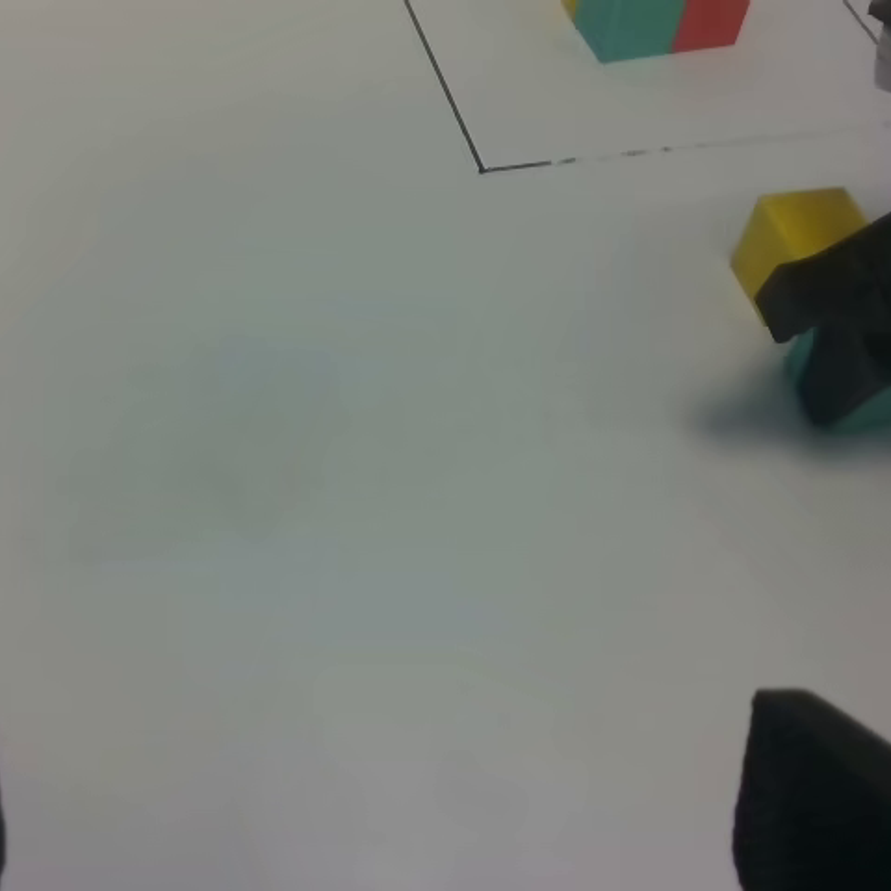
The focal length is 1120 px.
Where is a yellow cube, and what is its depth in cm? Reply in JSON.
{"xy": [797, 223], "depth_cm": 46.8}
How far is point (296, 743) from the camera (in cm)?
37.1
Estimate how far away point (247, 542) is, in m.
0.414
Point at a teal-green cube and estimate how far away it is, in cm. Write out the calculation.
Location: (641, 38)
Opposite edges: (580, 31), (676, 31)
Span in pixels = 676 - 580 = 96 px
Physical span ≈ 4.9 cm
Depth = focal length · physical span / span in pixels = 1120 · 4.9 / 96 = 57.2 cm
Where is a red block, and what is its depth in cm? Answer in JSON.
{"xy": [715, 28], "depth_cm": 59.1}
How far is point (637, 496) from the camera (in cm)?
43.3
